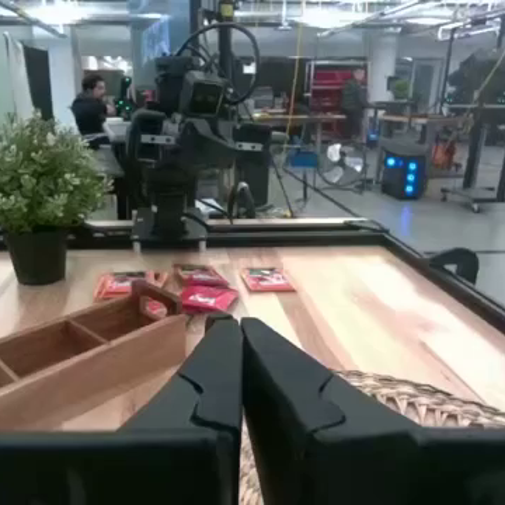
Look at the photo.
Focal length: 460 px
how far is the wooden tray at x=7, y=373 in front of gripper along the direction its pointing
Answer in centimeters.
About 20.2cm.
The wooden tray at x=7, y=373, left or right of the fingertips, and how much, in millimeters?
Left by 157mm.
